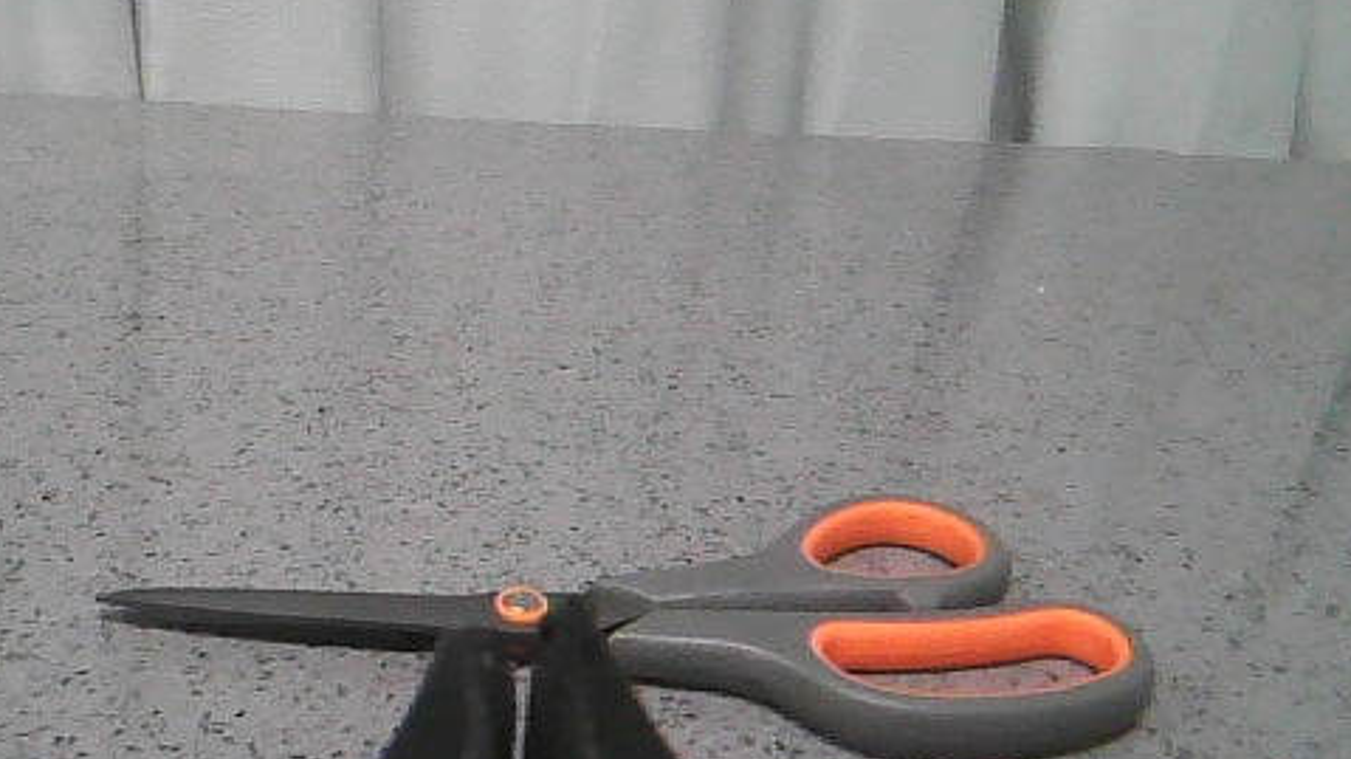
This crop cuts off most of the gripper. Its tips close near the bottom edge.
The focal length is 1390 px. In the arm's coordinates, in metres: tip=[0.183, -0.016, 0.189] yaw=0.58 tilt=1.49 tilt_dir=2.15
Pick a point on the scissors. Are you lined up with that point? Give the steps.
Scissors: at (751, 619)
Spot straight below the gripper: below the image
Error right in the image ≈ 0.052 m
Error up in the image ≈ 0.130 m
Image right, in the arm's axes = (cos(yaw), sin(yaw)) = (cos(0.58), sin(0.58)) = (0.836, 0.548)
Image up, in the arm's axes = (-sin(yaw), cos(yaw)) = (-0.548, 0.836)
Move = error right · image right + error up · image up = 0.052 · (0.836, 0.548) + 0.130 · (-0.548, 0.836) = (-0.028, 0.137) m
New position = tip + move = (0.183, -0.016) + (-0.028, 0.137) = (0.155, 0.121) m
Distance to move = √((-0.028)² + 0.137²) = 0.140 m
Lined up (within 0.02 m)? 0.140 ≥ 0.02, so no
